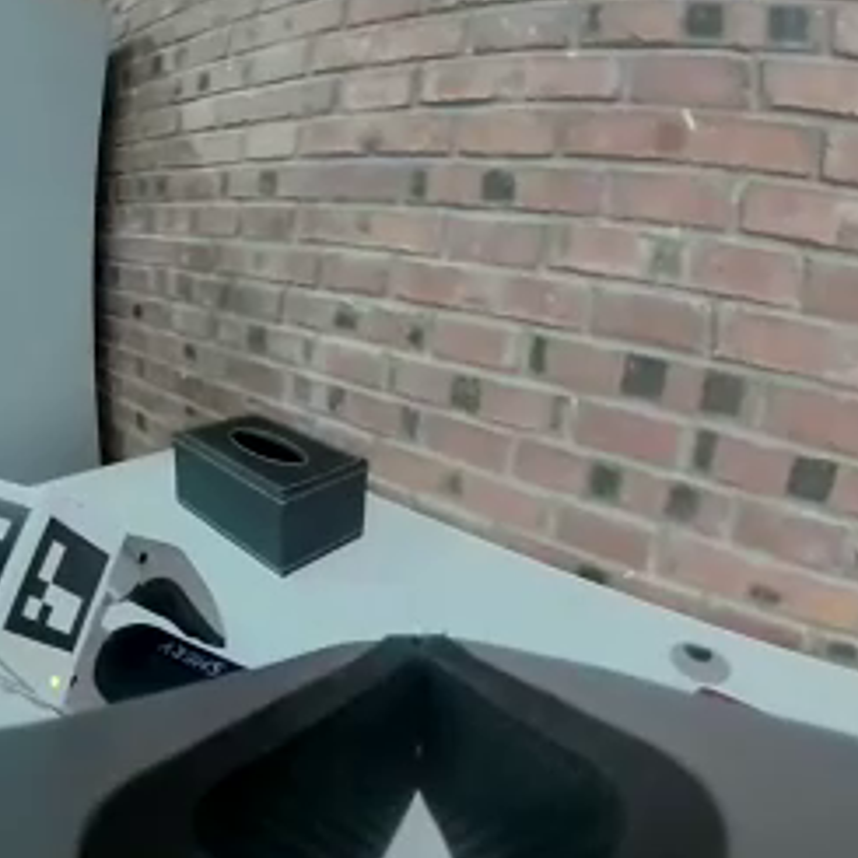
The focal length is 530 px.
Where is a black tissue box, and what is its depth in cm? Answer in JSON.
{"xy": [267, 485], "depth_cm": 49.2}
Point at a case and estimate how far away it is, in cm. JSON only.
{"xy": [162, 656], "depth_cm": 30.4}
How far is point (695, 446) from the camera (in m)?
0.487
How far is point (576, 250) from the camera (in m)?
0.520
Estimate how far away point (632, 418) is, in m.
0.518
